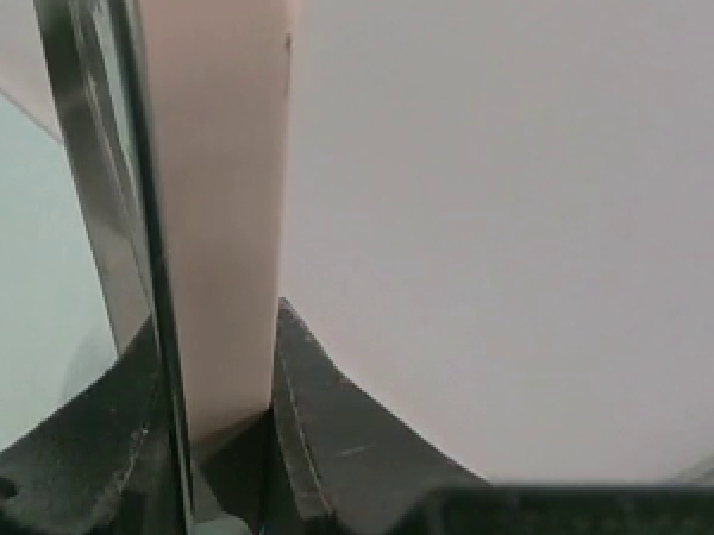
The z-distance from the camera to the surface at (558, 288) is 721 millimetres.
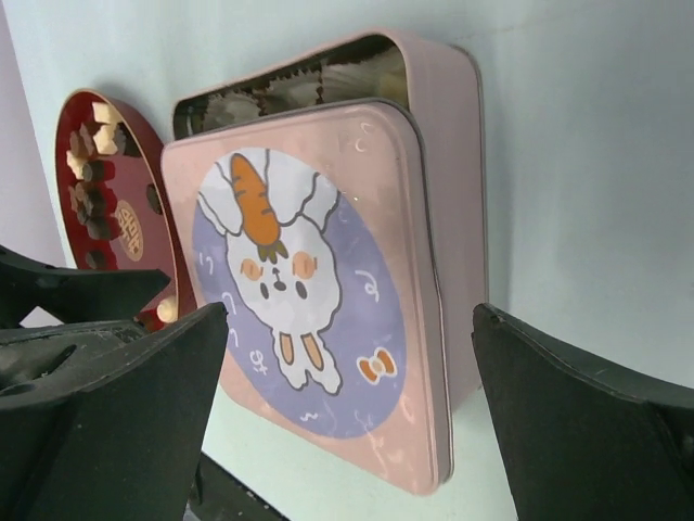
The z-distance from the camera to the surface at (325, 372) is 211 millimetres.
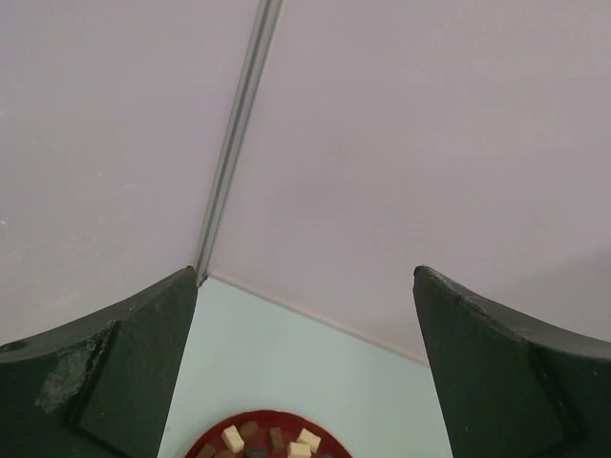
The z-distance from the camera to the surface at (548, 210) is 722 millimetres.
